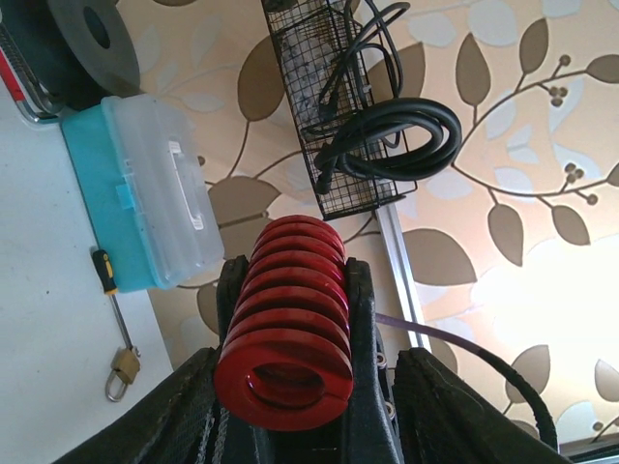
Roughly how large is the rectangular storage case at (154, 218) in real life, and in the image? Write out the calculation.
True size ≈ 26.1 cm
Endpoints: (116, 98), (175, 285)
Size in pixels = √((175 − 116)² + (285 − 98)²) = 196 px
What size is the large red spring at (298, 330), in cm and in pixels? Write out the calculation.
True size ≈ 5.6 cm
Endpoints: (268, 428), (331, 228)
Size in pixels = √((331 − 268)² + (428 − 228)²) = 210 px
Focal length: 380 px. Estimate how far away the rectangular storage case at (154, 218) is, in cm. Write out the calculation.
Distance = focal length × true size ÷ size in pixels = 380 × 26.1 ÷ 196 = 50.6 cm
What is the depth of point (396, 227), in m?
0.62
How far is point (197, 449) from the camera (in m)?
0.08
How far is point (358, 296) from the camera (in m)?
0.10
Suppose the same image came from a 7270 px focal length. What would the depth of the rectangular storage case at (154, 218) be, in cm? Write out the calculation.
Distance = focal length × true size ÷ size in pixels = 7270 × 26.1 ÷ 196 = 968.1 cm
